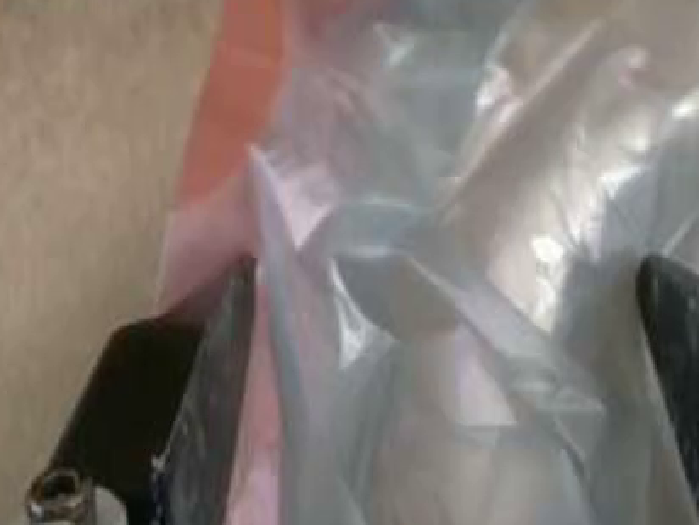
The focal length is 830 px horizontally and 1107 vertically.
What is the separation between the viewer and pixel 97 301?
0.41 m

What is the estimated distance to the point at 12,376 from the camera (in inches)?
15.53

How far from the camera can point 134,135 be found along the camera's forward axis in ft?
1.42

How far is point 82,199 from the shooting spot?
0.42 metres

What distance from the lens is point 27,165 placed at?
427 mm
